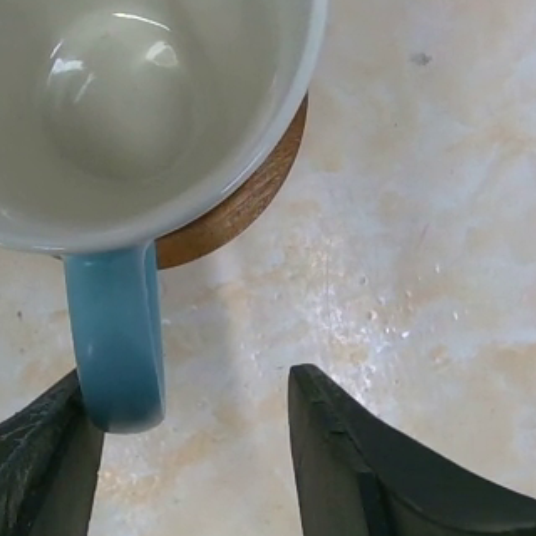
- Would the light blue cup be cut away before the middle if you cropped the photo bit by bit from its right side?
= no
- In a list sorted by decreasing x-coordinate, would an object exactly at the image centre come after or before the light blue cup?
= before
